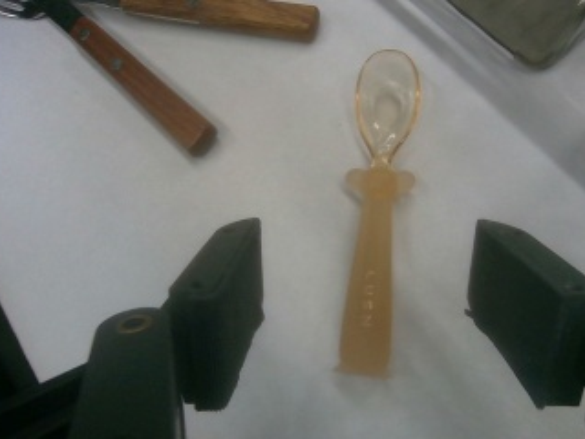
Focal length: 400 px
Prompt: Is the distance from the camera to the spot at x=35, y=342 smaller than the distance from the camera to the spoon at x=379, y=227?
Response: No

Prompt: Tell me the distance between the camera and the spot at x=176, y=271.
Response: 17 centimeters

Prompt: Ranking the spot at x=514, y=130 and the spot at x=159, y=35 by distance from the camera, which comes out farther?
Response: The spot at x=159, y=35

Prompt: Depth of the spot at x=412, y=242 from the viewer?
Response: 16 centimeters

